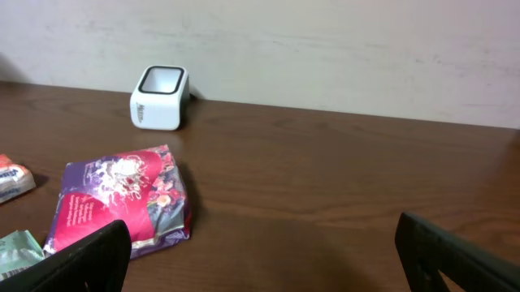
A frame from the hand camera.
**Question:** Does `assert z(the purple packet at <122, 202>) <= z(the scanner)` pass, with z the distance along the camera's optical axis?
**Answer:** yes

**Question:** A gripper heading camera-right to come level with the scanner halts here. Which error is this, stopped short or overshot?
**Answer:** overshot

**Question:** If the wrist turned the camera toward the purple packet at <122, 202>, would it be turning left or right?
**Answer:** left

